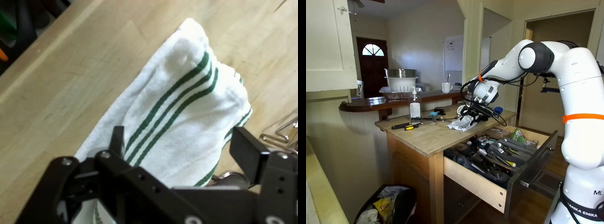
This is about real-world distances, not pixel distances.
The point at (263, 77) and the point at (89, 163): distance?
Roughly 0.224 m
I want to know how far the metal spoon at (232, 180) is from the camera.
Roughly 0.326 m
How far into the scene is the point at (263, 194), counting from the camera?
Roughly 0.085 m
